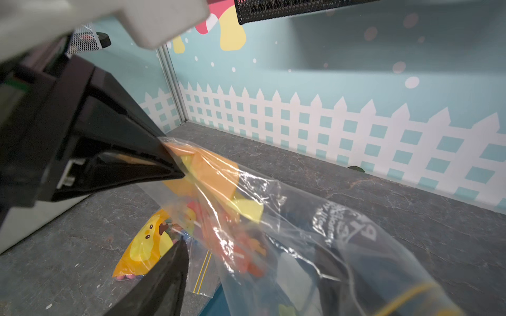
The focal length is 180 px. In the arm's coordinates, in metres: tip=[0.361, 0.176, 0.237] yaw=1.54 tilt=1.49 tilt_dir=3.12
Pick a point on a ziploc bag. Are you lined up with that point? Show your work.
Ziploc bag: pixel (160, 232)
Going straight down, the gripper lands: below the image
Offset right in the image ≈ -0.182 m
Offset up in the image ≈ 0.148 m
Image right, in the arm's axes = (cos(yaw), sin(yaw)) = (cos(1.54), sin(1.54)) = (0.031, 1.000)
Image up, in the arm's axes = (-sin(yaw), cos(yaw)) = (-1.000, 0.031)
Move = offset right · image right + offset up · image up = -0.182 · (0.031, 1.000) + 0.148 · (-1.000, 0.031) = (-0.154, -0.177) m
Goal = tip + move = (0.361, 0.176) + (-0.154, -0.177) = (0.207, -0.001) m
Length of the move = √((-0.154)² + (-0.177)²) = 0.235 m
Lined up (within 0.02 m)? 0.235 ≥ 0.02, so no
